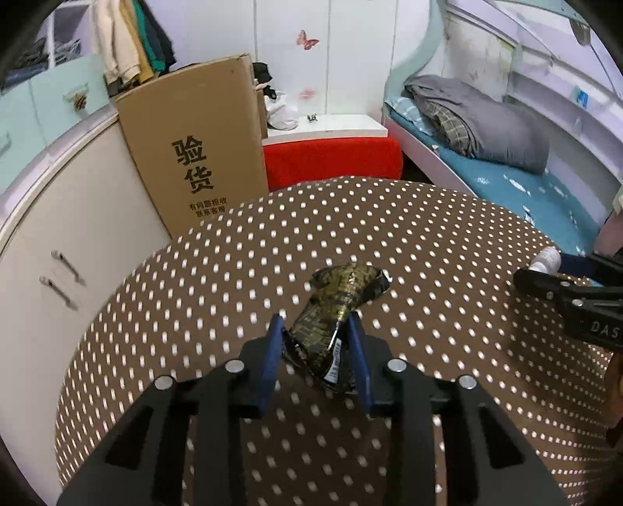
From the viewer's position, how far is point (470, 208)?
0.195 meters

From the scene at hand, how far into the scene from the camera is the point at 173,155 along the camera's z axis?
2.097ft

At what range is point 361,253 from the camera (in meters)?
0.162

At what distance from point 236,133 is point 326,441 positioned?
30.98 inches

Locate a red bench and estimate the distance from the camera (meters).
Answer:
(331, 160), 1.159 meters

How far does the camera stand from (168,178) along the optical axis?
2.281 ft

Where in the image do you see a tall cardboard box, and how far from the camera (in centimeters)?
(195,148), 64.7 centimeters

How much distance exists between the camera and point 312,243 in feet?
0.551

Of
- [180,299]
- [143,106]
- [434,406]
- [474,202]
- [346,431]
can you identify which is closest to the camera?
[434,406]

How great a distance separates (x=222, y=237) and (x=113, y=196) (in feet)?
2.171

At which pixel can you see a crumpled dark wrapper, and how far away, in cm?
[331,311], 11.6 cm

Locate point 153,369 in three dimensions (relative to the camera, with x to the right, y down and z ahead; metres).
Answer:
(-0.095, 0.065, 0.109)

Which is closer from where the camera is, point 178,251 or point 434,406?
point 434,406

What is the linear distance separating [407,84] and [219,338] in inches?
62.63

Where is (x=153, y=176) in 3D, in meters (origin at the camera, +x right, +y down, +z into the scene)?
(-0.564, -0.294, 0.673)

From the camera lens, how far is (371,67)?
1053 mm

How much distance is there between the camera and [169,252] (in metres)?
0.166

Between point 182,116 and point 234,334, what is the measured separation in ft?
2.377

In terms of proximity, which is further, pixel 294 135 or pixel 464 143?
pixel 294 135

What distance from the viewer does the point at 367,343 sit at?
0.090m
